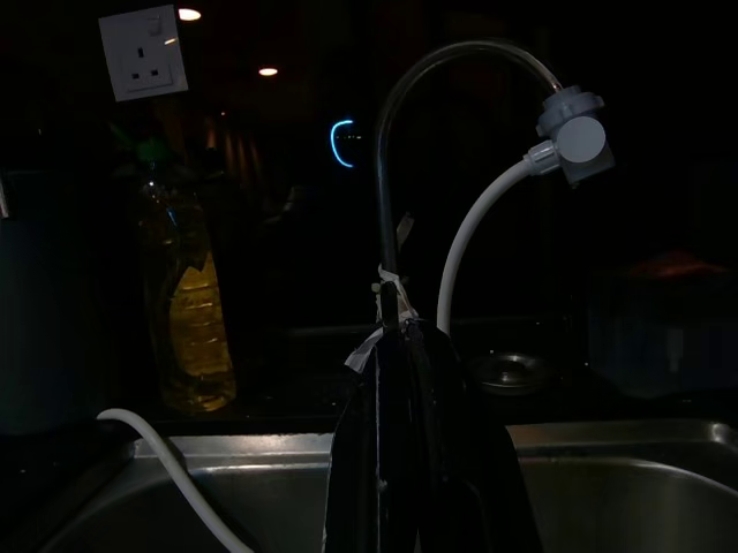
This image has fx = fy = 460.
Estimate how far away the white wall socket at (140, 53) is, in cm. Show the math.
Real span ≈ 7.6 cm
Edge pixels: (107, 60), (179, 47)
Span in pixels = √((179 − 107)² + (60 − 47)²) = 73 px
Depth = focal length × real span ÷ span in pixels = 460 × 7.6 ÷ 73 = 47.9 cm
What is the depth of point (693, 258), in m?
0.404
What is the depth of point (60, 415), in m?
0.422
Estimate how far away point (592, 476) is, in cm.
36.5
